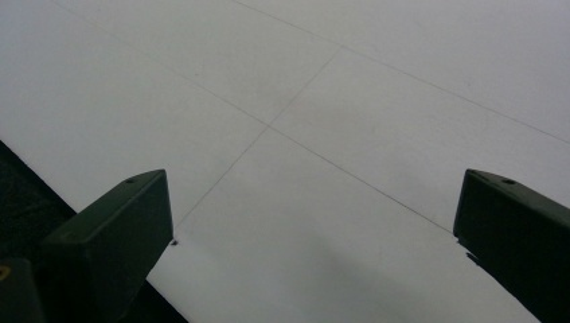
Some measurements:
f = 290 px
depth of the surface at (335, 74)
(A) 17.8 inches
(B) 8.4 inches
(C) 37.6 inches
(B)
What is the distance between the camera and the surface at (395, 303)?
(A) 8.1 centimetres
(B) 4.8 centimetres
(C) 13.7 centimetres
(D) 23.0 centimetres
(C)
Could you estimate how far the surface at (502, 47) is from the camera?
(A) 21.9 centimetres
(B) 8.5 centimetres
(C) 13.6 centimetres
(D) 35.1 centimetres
(A)
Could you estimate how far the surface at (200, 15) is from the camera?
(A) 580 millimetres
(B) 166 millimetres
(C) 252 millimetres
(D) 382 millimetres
(C)
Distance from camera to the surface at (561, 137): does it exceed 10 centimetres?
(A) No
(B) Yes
(B)
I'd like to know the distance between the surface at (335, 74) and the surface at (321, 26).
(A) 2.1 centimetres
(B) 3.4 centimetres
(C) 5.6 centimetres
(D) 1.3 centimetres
(C)
